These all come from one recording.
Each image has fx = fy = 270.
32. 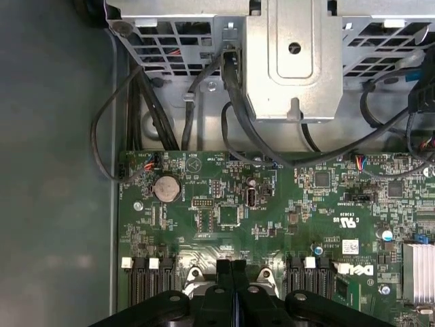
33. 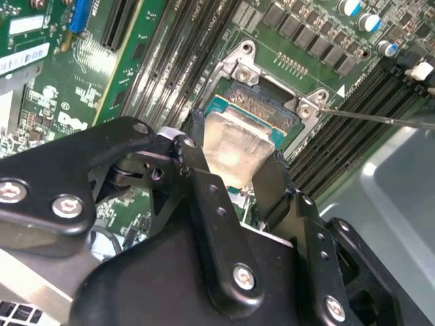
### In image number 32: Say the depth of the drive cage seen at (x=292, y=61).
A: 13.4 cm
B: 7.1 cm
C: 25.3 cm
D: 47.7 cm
A: 13.4 cm

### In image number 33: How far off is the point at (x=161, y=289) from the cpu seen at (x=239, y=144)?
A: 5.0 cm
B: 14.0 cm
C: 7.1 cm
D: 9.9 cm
D: 9.9 cm

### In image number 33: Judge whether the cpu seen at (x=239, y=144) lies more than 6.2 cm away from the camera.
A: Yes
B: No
A: Yes

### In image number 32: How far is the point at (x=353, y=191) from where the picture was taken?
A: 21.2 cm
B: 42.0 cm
A: 21.2 cm

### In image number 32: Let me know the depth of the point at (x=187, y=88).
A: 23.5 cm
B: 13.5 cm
A: 23.5 cm

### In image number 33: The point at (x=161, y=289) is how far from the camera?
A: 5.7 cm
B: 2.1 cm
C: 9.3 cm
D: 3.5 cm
A: 5.7 cm

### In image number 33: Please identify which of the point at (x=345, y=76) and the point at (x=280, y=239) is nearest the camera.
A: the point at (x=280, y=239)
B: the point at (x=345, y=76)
A: the point at (x=280, y=239)

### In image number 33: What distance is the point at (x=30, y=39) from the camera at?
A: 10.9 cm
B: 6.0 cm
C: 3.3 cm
A: 10.9 cm

